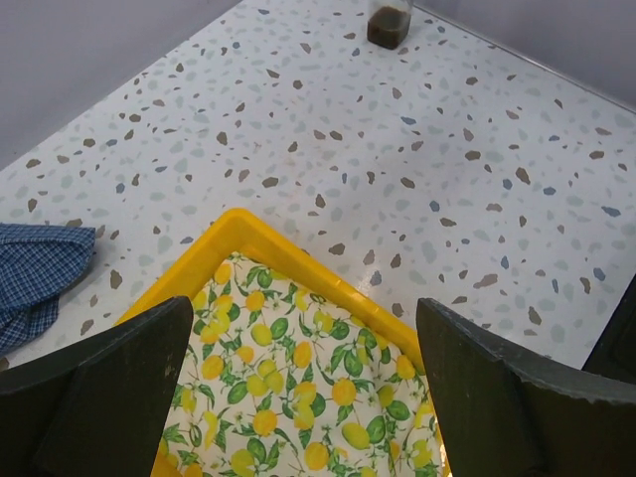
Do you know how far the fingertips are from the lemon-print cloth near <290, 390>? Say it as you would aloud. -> two hundred thirty-three millimetres
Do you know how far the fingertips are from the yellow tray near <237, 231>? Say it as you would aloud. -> two hundred eighty-seven millimetres
